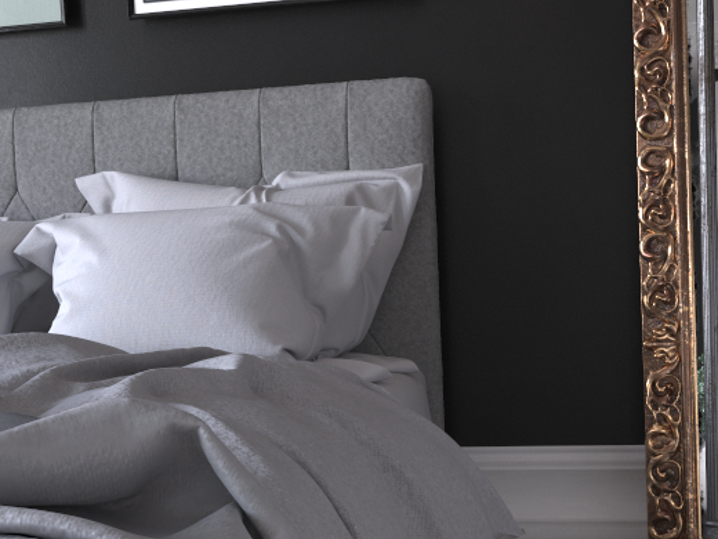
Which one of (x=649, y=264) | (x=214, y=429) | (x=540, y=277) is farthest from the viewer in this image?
(x=540, y=277)

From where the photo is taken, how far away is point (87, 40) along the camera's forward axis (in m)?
3.43

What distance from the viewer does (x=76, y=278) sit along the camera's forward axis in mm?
2687

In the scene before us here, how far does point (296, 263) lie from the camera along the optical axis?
2767mm

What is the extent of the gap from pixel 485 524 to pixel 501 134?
1.33m

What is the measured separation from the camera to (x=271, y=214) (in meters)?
2.77

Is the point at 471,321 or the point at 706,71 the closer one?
the point at 706,71

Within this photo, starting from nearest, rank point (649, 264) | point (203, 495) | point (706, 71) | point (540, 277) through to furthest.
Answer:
point (203, 495)
point (706, 71)
point (649, 264)
point (540, 277)

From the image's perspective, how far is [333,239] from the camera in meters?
2.80

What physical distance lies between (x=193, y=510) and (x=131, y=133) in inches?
87.7

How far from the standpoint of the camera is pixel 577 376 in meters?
3.22

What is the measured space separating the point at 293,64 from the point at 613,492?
142 cm

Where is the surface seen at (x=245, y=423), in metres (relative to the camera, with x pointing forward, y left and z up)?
(1.80, 0.17, -0.23)

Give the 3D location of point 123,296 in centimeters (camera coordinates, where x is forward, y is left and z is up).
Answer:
(261, 50, -6)

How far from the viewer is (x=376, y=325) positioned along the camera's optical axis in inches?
124

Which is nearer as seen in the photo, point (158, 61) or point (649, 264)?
point (649, 264)

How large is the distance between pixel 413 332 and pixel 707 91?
3.27 ft

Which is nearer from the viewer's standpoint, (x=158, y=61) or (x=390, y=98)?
(x=390, y=98)

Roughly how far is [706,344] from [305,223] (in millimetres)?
906

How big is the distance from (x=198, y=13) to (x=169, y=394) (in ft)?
5.57

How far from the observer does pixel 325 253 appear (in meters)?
2.78

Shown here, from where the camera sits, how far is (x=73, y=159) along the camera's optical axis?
3.27 m

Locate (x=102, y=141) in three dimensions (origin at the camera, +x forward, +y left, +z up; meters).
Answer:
(3.26, 0.68, 0.34)
